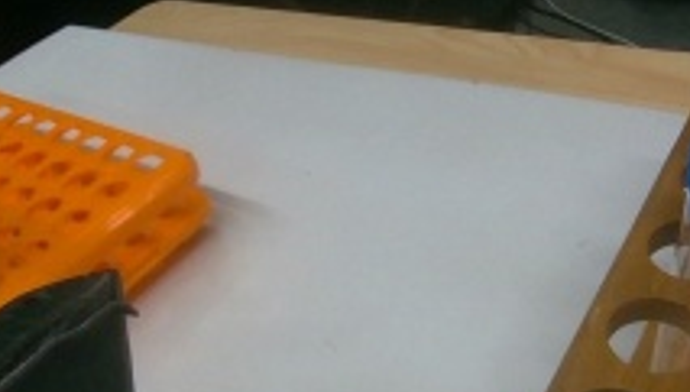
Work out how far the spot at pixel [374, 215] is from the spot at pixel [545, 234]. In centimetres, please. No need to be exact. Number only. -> 9
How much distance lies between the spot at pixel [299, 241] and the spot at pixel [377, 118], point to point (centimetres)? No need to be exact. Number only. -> 11
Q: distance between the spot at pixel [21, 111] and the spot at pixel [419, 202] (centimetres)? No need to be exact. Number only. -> 23
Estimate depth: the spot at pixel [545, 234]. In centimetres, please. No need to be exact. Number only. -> 31
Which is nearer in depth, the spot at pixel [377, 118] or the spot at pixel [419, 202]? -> spot at pixel [419, 202]
